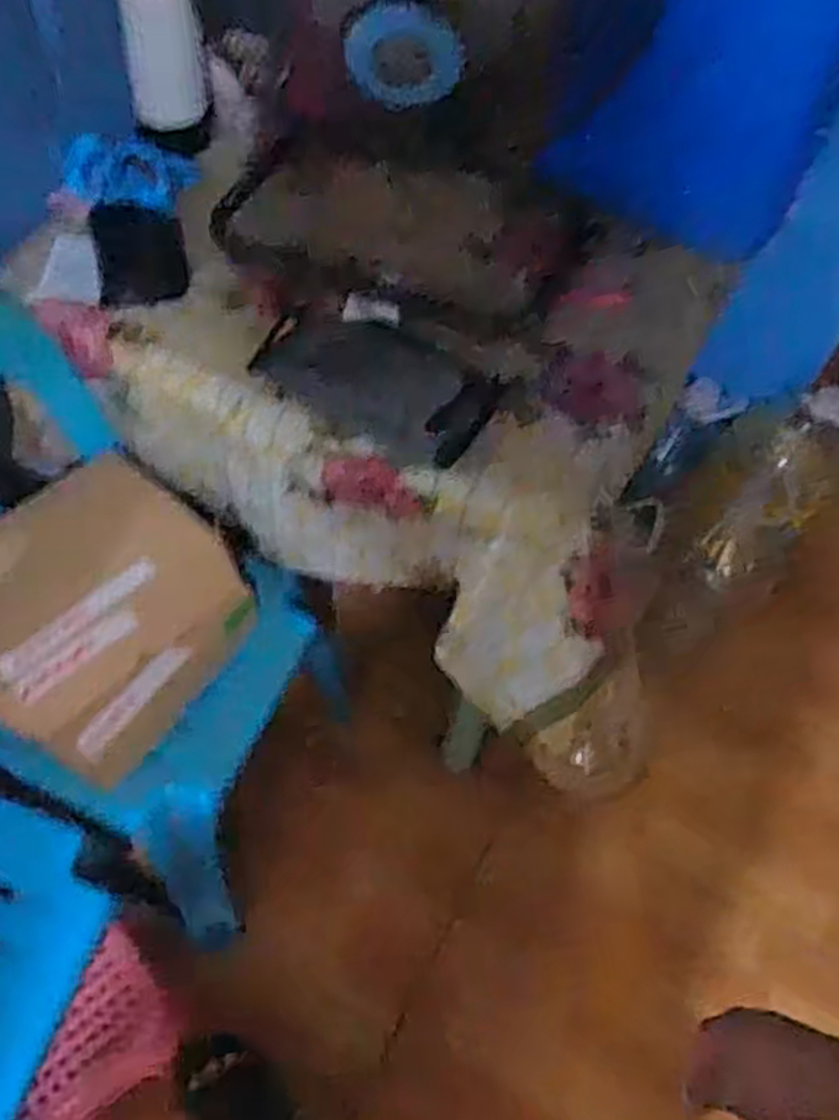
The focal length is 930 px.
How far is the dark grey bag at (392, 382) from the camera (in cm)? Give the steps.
Endpoints: (273, 331), (477, 437)
Actual size ≈ 24.6 cm
Apparent size = √((477 − 273)² + (437 − 331)²) = 230 px
Distance from the camera = focal length × actual size ÷ apparent size = 930 × 24.6 ÷ 230 = 99.5 cm
